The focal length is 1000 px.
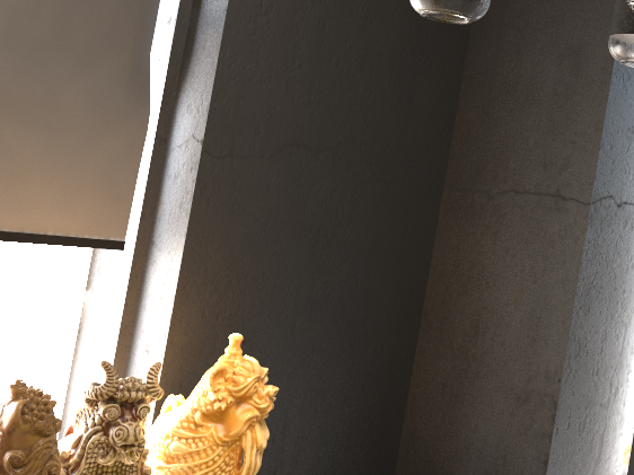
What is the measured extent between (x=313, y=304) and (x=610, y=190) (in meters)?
1.10

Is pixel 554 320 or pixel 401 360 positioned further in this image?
pixel 401 360

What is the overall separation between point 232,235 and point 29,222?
2.06ft

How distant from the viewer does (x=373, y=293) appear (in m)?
3.71

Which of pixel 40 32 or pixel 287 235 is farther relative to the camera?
pixel 287 235

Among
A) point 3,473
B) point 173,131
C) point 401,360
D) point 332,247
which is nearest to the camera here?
point 3,473

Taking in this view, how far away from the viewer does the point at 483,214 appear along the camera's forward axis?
12.1ft

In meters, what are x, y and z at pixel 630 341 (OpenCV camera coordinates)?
(1.12, 0.37, 3.59)

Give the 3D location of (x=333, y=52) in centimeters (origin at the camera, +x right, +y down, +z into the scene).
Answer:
(6, -64, 340)

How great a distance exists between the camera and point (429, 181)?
379 centimetres

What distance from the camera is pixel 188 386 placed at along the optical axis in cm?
328

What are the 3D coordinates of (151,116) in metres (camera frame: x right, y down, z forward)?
(-0.55, -0.40, 3.31)

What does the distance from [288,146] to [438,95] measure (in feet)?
2.37

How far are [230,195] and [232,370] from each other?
653 mm

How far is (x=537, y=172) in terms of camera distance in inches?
138

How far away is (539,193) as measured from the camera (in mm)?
3486

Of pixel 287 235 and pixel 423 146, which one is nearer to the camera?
pixel 287 235

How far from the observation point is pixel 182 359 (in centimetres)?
325

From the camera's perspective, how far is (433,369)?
12.5 ft

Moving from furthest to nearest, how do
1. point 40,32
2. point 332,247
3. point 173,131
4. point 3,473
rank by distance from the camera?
point 332,247 > point 173,131 > point 40,32 > point 3,473

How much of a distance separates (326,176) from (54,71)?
987mm

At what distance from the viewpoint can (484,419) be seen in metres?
3.62

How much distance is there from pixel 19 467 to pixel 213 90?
125cm
